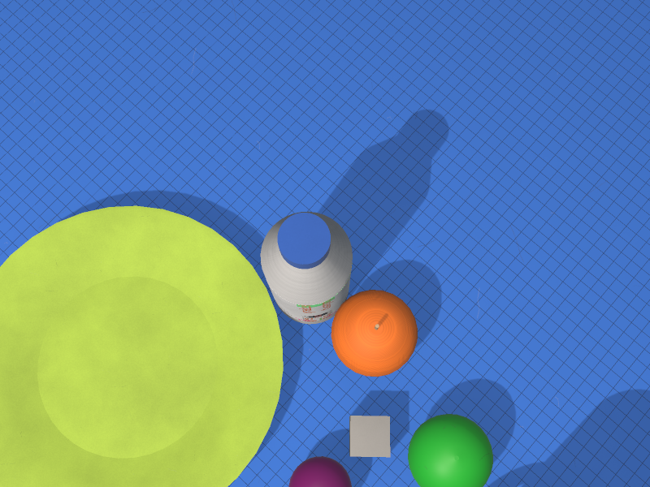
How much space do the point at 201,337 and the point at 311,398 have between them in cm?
9.2

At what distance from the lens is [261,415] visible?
54.6 centimetres

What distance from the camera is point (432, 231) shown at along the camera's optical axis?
0.60 meters

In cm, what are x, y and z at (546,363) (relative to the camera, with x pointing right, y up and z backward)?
(16.1, -8.7, -57.4)

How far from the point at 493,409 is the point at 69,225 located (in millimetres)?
335

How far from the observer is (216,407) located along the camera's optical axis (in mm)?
562

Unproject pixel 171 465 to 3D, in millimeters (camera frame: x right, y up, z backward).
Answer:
(-108, -155, -551)

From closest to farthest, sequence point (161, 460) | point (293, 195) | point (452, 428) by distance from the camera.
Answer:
point (452, 428), point (161, 460), point (293, 195)

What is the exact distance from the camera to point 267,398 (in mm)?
548

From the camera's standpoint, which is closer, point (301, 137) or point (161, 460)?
point (161, 460)

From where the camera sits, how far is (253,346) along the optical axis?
1.849 ft

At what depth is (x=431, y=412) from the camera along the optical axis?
56.7cm

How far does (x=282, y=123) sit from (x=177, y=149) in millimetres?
84

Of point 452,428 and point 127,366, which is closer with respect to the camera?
point 452,428

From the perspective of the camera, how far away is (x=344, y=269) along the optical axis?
478mm

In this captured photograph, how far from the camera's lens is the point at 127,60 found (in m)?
0.63

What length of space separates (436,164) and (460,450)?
0.22 meters
